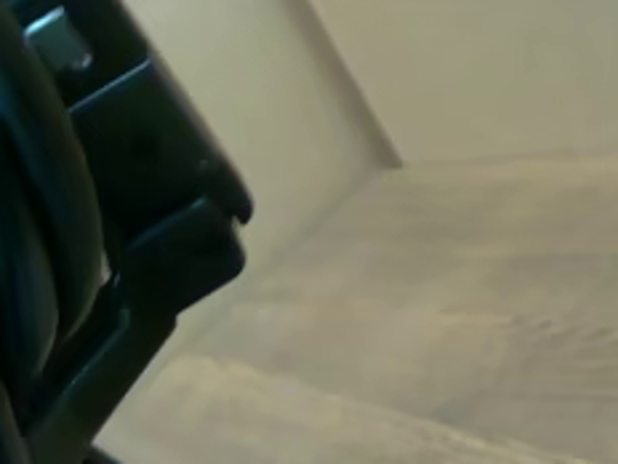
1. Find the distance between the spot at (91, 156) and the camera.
approx. 179mm
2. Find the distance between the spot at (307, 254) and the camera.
approx. 1102mm
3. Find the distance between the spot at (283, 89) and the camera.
approx. 1143mm
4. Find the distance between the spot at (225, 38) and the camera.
approx. 1102mm
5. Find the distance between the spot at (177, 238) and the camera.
approx. 179mm
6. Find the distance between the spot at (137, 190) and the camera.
approx. 181mm
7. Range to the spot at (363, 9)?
approx. 1023mm
